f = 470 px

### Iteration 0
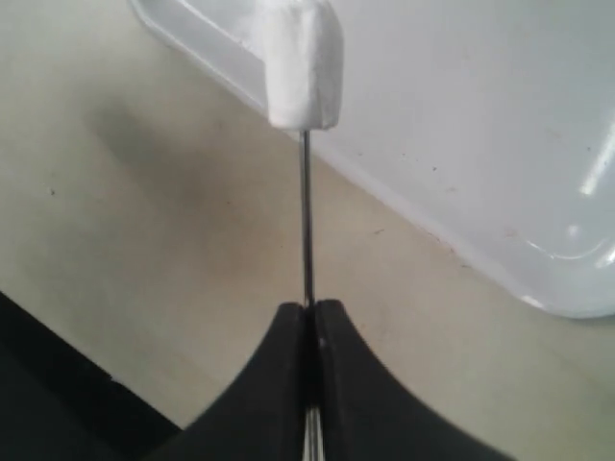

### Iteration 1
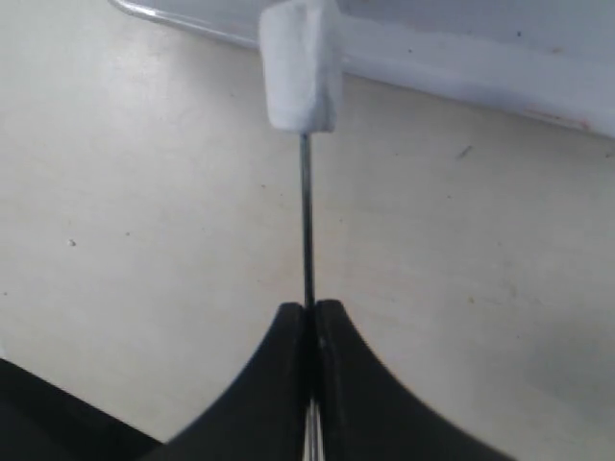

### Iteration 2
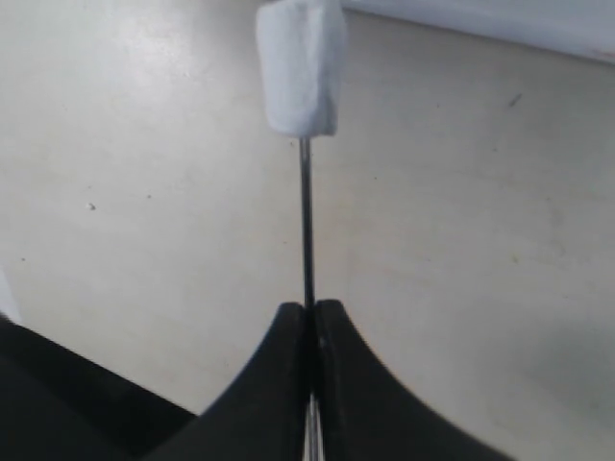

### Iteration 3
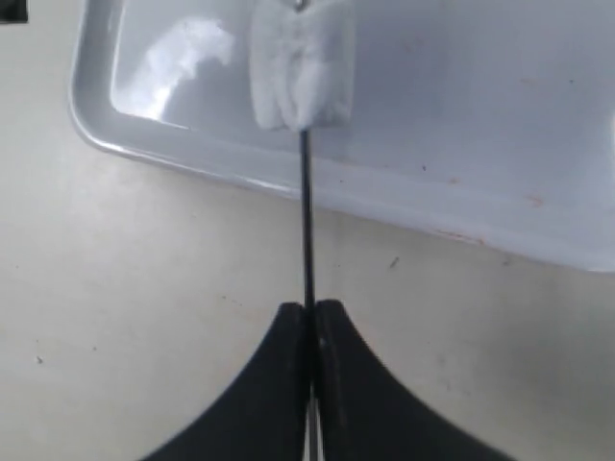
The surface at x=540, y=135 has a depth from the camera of 16.5 centimetres.
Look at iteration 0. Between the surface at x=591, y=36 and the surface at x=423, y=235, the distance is 9.6 centimetres.
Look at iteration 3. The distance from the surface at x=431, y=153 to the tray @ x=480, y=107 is 2.4 centimetres.
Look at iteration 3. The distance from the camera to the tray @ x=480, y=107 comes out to 17.2 centimetres.
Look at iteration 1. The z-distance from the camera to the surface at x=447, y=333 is 16.7 centimetres.
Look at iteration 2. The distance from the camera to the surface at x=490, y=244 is 15.6 centimetres.
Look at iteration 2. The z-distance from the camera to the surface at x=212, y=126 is 19.9 centimetres.
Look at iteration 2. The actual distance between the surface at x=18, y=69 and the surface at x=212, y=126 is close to 12.7 centimetres.
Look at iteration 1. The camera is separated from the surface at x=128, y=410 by 24.6 centimetres.
